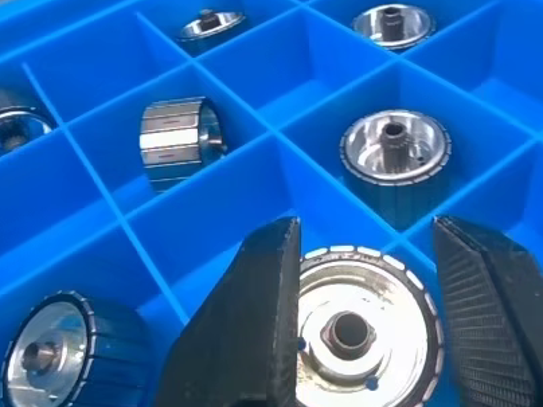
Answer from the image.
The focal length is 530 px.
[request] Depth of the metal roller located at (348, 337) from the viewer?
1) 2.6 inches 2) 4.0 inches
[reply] 2
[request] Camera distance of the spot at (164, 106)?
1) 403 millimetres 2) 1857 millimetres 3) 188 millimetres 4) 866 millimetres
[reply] 3
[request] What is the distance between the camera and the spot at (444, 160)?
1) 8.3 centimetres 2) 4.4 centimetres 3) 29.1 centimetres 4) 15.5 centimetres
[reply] 4
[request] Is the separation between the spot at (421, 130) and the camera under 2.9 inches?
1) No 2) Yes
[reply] 1
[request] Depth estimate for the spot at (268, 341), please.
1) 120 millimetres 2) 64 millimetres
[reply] 2
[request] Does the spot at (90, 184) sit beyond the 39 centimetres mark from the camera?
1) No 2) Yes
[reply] 1
